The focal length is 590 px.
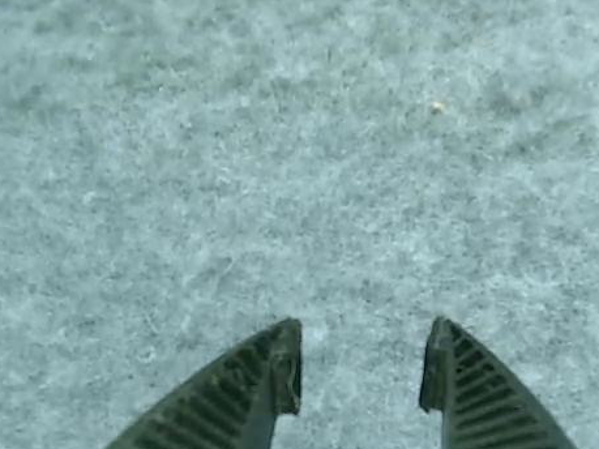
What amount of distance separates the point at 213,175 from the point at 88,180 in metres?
0.034

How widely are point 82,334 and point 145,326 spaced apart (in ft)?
0.054

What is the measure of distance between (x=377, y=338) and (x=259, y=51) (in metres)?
0.086

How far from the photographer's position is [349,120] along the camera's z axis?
162mm

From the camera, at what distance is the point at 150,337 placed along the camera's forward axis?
159mm

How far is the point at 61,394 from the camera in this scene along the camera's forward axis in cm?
15.8

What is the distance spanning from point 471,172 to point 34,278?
0.395ft

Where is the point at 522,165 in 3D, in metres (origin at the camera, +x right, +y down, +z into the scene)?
(0.060, -0.016, 0.156)

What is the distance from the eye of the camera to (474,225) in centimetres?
15.5

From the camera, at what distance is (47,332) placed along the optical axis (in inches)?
6.32

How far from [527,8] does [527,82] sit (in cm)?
2.2

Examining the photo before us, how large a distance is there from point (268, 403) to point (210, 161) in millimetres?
77

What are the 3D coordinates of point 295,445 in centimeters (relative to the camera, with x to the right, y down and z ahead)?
(-0.1, 5.7, 15.2)

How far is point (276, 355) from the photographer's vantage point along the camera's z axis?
0.114 metres

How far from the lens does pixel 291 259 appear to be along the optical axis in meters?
0.159

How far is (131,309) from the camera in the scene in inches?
6.29

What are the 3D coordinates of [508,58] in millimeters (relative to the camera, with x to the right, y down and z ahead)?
(58, -46, 161)

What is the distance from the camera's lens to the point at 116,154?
0.542 feet
